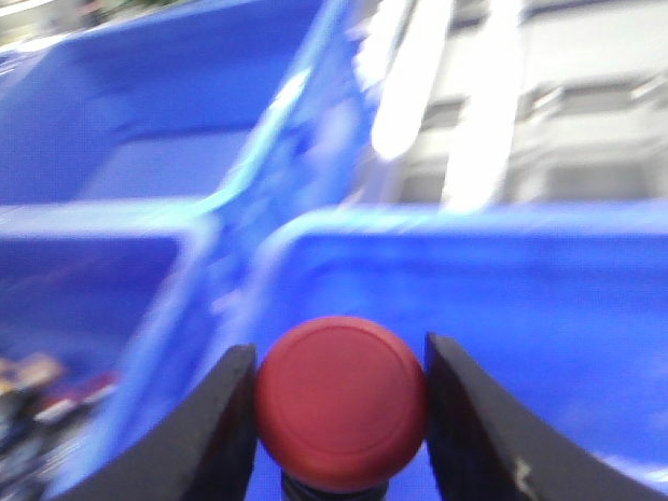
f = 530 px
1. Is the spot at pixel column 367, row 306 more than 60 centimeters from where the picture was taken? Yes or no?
No
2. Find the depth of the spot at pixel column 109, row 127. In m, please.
Around 0.762 meters
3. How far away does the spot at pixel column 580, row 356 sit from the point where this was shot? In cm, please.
Around 33.2 centimeters
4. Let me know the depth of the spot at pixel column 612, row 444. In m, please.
Around 0.337 meters
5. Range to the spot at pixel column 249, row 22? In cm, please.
Around 58.6 centimeters
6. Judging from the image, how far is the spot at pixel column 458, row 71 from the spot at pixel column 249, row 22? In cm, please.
Around 29.1 centimeters
